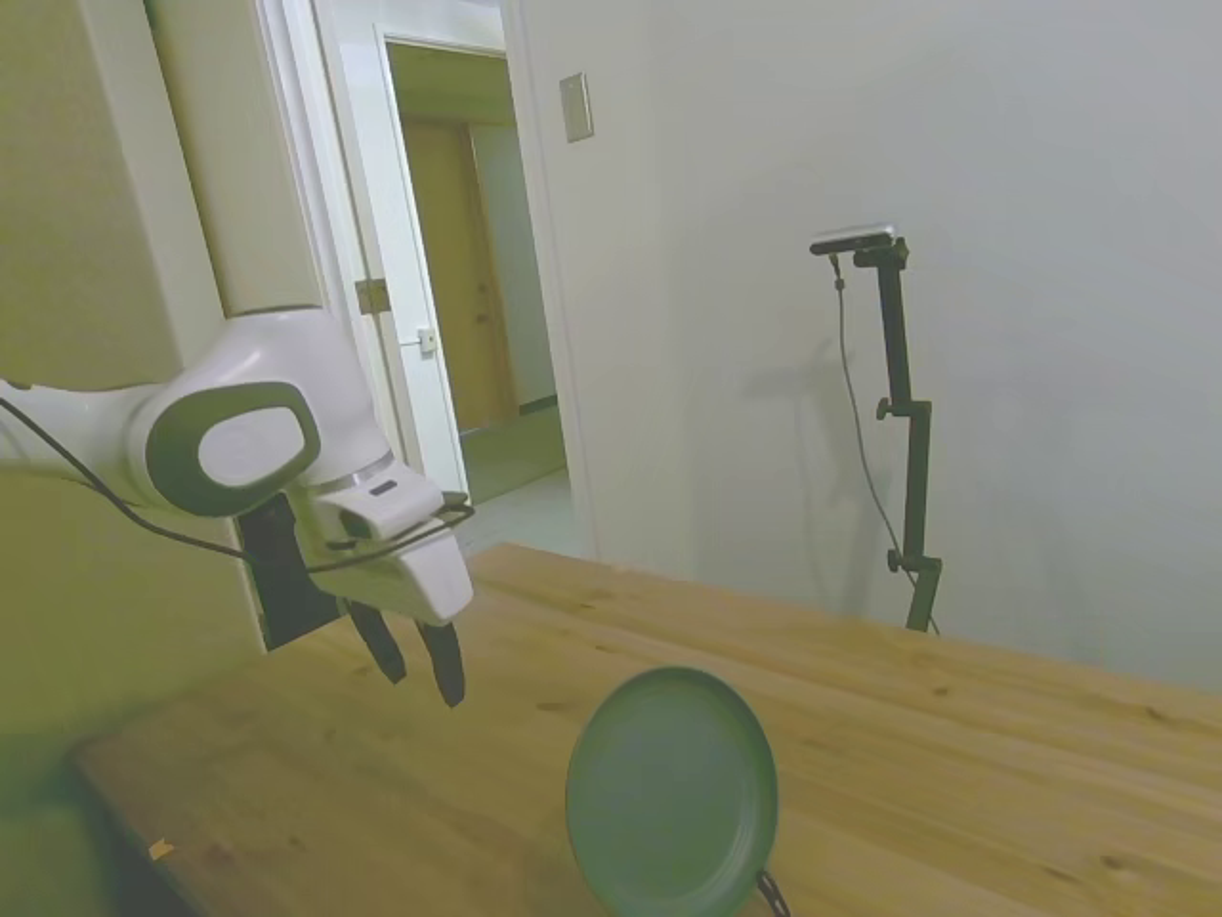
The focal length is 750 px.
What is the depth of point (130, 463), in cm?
49.1
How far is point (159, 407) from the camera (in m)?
0.477
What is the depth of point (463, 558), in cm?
57.6
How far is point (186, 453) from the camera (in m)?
0.469
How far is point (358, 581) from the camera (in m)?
0.627
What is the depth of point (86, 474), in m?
0.532
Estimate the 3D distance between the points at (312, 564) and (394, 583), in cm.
13.1
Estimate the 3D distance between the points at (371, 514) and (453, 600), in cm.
9.0
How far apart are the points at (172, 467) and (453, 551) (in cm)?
19.6
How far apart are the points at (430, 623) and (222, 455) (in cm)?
20.5
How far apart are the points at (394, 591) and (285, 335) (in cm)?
21.1
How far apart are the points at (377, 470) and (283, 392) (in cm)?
9.7
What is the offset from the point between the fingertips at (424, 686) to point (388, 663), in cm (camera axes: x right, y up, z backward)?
-3.7, 1.6, -1.6
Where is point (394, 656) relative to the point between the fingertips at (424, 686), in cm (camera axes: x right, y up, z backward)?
-3.3, 2.2, -2.1
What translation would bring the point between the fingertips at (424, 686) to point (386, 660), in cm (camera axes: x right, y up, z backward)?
-3.9, 2.0, -1.5
